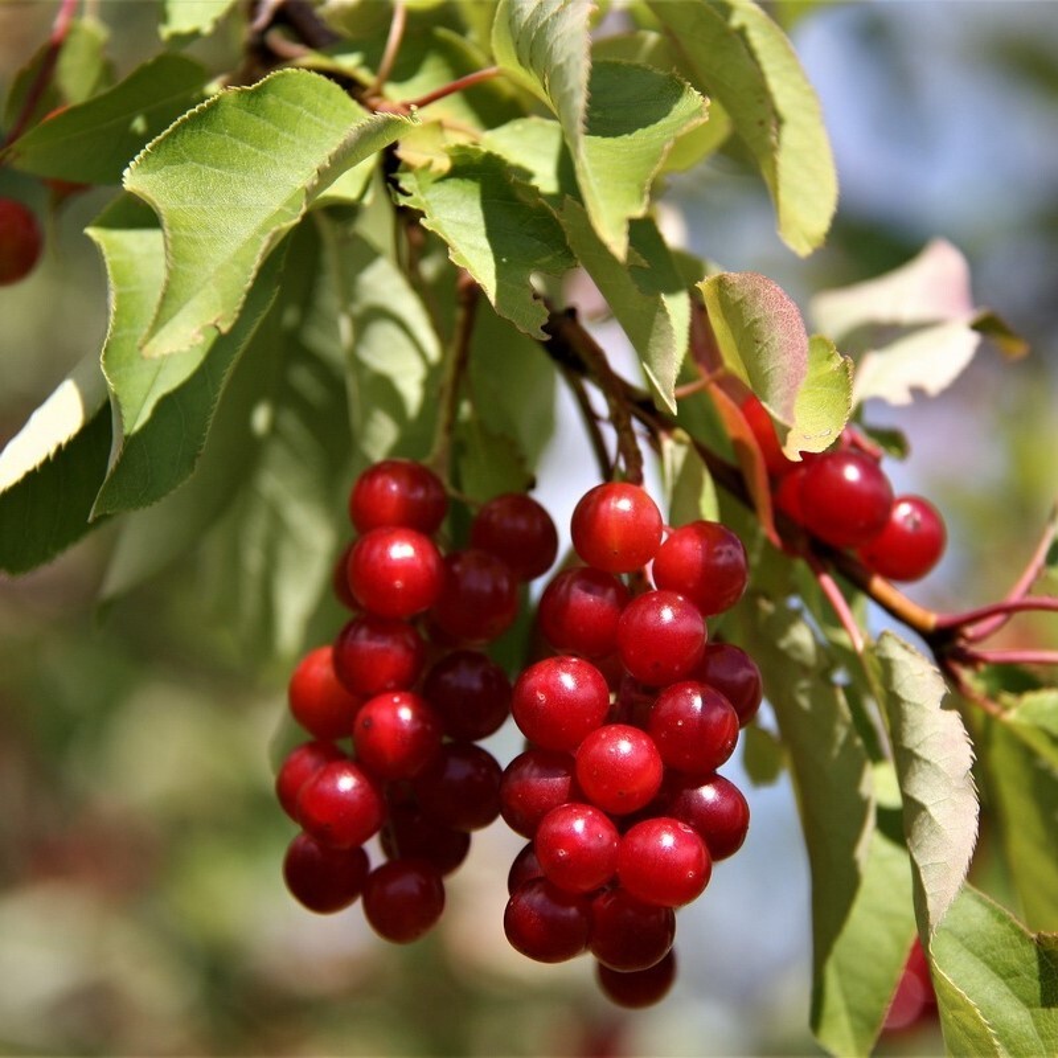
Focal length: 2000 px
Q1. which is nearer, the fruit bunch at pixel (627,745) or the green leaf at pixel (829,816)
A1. The fruit bunch, it seems.

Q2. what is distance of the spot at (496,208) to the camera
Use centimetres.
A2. About 18.2 centimetres from the camera.

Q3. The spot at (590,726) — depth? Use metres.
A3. Roughly 0.182 metres from the viewpoint.

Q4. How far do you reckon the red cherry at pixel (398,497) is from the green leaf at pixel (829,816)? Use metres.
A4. ~0.056 metres

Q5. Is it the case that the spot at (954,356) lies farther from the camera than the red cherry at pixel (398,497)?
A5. yes

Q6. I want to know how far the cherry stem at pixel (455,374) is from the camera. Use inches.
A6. That's 8.1 inches.

